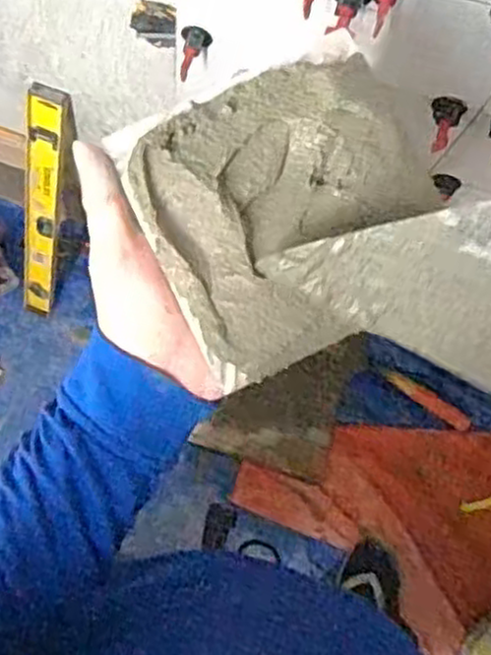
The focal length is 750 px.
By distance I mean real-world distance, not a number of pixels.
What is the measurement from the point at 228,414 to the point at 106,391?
106.1 cm

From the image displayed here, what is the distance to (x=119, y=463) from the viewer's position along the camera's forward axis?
1.331 ft

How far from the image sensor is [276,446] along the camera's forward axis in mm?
1478

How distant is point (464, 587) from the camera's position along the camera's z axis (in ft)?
4.898

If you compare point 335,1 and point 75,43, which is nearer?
point 335,1

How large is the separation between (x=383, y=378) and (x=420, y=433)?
128mm

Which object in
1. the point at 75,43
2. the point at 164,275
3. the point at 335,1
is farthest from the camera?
the point at 75,43

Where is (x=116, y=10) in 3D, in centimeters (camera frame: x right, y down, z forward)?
(-13.5, -33.3, 74.5)

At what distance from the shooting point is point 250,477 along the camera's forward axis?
1466mm

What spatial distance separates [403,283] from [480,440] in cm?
124.1

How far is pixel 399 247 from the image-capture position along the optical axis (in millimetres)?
327

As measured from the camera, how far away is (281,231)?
384mm

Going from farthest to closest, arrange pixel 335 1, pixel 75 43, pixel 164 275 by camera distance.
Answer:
pixel 75 43 → pixel 335 1 → pixel 164 275

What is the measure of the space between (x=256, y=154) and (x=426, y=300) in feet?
0.379

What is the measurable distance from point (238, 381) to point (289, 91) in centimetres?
15.3

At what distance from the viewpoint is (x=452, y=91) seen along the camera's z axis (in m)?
0.706

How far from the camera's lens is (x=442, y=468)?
1520mm

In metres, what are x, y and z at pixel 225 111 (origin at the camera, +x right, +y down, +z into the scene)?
(-0.010, -0.114, 0.387)

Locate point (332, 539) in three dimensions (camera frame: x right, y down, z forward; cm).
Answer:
(15.7, 39.1, 151.2)

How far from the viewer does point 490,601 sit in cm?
148.6

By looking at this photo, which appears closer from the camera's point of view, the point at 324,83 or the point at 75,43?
the point at 324,83

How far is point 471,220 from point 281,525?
1.254m
